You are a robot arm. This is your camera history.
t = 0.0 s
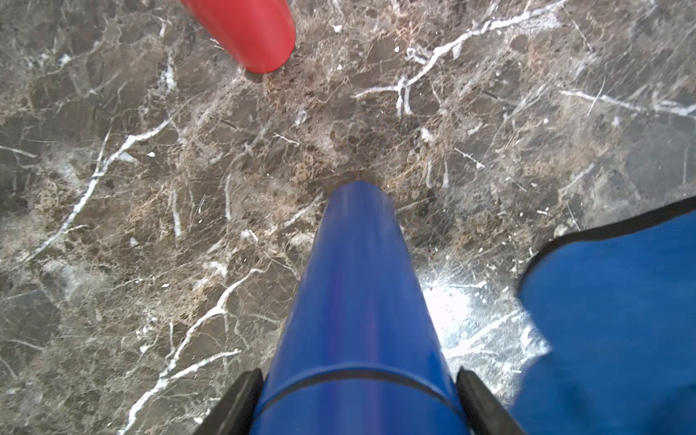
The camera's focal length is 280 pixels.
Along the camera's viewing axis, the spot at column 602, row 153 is 0.268 metres out.
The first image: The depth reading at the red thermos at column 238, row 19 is 0.187 metres.
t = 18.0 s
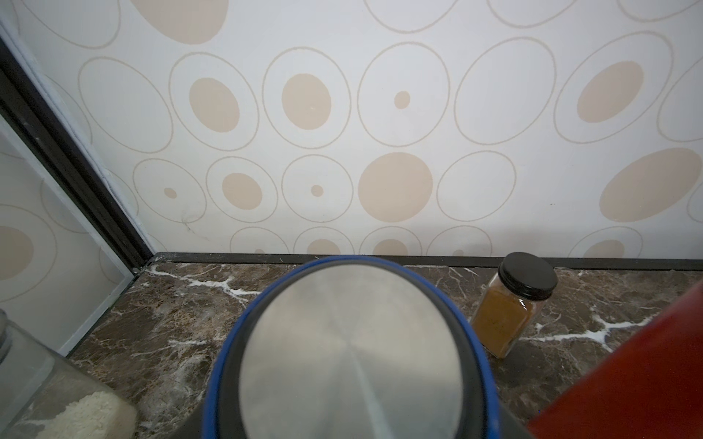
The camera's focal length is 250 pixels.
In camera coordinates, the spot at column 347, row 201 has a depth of 0.365 metres.
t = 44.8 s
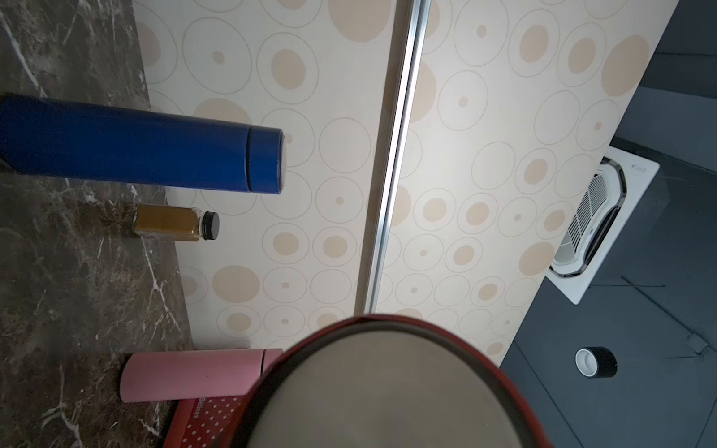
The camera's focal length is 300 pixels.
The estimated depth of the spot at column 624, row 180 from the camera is 1.696 metres.
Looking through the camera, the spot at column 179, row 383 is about 0.453 metres away.
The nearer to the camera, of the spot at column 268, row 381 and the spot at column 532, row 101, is the spot at column 268, row 381.
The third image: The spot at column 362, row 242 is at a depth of 0.722 metres.
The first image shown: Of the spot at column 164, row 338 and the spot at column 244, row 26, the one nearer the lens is the spot at column 244, row 26.
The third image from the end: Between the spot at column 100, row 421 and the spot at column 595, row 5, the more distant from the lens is the spot at column 100, row 421.
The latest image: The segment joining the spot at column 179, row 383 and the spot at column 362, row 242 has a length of 0.422 metres.
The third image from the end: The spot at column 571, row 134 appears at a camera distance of 0.266 metres.
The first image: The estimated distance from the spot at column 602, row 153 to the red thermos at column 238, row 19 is 0.336 metres.
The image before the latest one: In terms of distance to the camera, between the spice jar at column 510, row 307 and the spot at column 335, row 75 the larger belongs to the spot at column 335, row 75.
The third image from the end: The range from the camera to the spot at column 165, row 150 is 0.275 metres.
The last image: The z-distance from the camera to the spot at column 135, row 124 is 0.280 metres.
